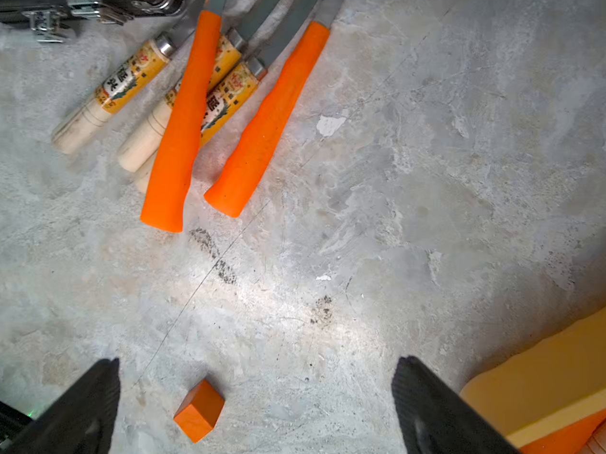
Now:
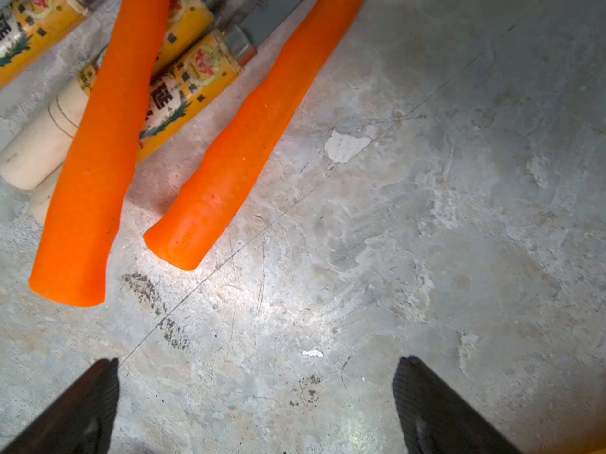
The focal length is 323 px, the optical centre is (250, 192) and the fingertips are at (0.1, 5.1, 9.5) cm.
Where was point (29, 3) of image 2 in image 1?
[138, 59]
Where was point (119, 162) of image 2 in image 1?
[190, 143]
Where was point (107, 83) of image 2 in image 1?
[182, 98]
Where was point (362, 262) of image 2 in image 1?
[350, 204]
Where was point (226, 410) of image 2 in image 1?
[265, 331]
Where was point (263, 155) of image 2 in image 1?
[277, 133]
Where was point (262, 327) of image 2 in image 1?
[286, 260]
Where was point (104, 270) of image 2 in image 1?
[182, 208]
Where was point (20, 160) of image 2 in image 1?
[131, 152]
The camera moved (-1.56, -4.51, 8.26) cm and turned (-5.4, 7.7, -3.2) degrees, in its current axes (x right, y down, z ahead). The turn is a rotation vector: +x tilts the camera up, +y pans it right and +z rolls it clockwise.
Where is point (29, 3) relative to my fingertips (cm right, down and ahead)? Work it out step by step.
Same point in image 1: (138, 59)
Lens distortion: small
Corrected for the turn = (138, 59) rotated by (5.4, -7.7, 3.2) degrees = (89, 4)
Shift in x = 89 − 29 = 60 px
Pixels from centre = 89 − 250 = -161 px
Depth = (focal length × move right − pixels from centre × move ahead) / shift = (323 × (-1.56) − (-161) × 8.26) / 60 = (-503.88 − (-1329.86)) / 60 = 825.98 / 60 = 13.8 cm
Right of the camera ≈ -9.5 cm
Down from the camera ≈ -7.6 cm
From the fingertips = (right, down, depth) − fingertips = (-9.5, -7.6, 13.8) − (0.1, 5.1, 9.5) = (-9.6, -12.7, 4.3) cm
Would closing now pinch that exact spot? no
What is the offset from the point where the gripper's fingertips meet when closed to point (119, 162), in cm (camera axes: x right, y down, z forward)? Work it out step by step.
Same point in image 1: (190, 143)
Lens distortion: small
Corrected for the turn = (190, 143) rotated by (5.4, -7.7, 3.2) degrees = (146, 104)
Shift in y = 104 − 162 = -58 px
Pixels from centre = 104 − 192 = -88 px
Depth = (focal length × move down − pixels from centre × move ahead) / shift = (323 × (-4.51) − (-88) × 8.26) / (-58) = (-1456.73 − (-726.88)) / (-58) = -729.85 / (-58) = 12.6 cm
Right of the camera = (x − centre x) × depth / focal length = (119 − 250) × 12.6 / 323 = -5.1 cm
Down from the camera = (y − centre y) × depth / focal length = (162 − 192) × 12.6 / 323 = -1.2 cm
From the fingertips = (right, down, depth) − fingertips = (-5.1, -1.2, 12.6) − (0.1, 5.1, 9.5) = (-5.2, -6.3, 3.1) cm
Would closing now pinch that exact spot? no
